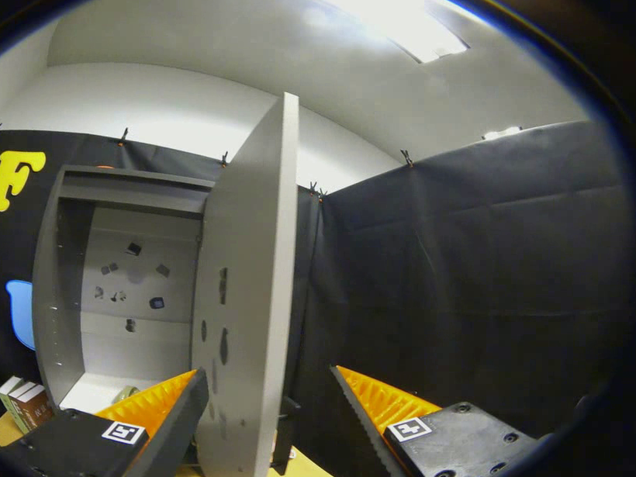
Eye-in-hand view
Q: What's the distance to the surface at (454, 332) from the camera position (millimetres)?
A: Approximately 695 millimetres.
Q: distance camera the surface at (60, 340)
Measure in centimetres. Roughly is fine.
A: Approximately 30 centimetres.
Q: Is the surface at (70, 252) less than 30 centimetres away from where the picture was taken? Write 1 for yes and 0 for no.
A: 0
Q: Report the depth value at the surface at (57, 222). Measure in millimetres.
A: Approximately 324 millimetres.
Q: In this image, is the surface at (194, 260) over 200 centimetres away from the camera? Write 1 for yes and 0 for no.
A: 0
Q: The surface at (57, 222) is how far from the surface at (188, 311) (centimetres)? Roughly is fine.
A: Approximately 49 centimetres.
